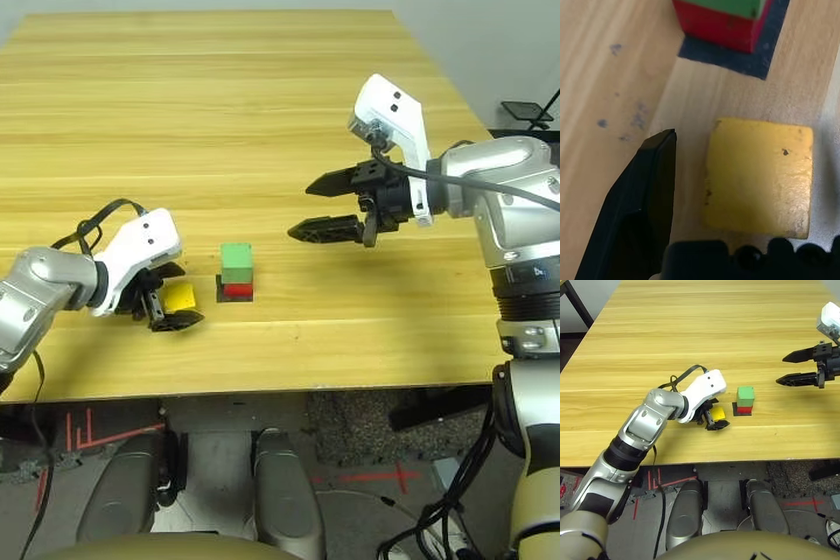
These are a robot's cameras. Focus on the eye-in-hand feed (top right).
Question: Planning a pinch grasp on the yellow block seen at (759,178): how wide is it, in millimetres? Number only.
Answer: 37

